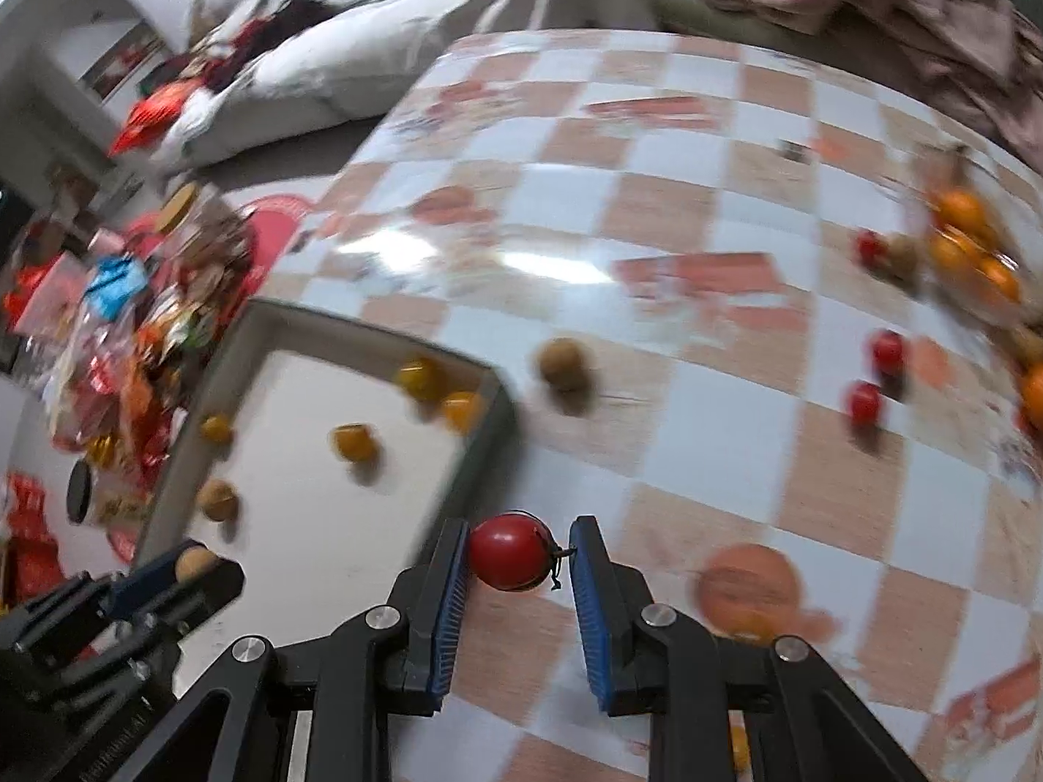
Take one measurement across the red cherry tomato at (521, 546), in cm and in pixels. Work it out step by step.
True size ≈ 2.3 cm
Endpoints: (521, 510), (521, 592)
Size in pixels = 592 - 510 = 82 px
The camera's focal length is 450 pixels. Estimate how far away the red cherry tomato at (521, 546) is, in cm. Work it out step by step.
Distance from the camera = focal length * true size / size in pixels = 450 * 2.3 / 82 = 12.6 cm
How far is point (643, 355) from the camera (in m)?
0.22
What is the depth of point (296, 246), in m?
0.33
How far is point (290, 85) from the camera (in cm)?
101.4
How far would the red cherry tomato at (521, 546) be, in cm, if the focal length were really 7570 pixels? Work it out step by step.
Distance from the camera = focal length * true size / size in pixels = 7570 * 2.3 / 82 = 212.3 cm
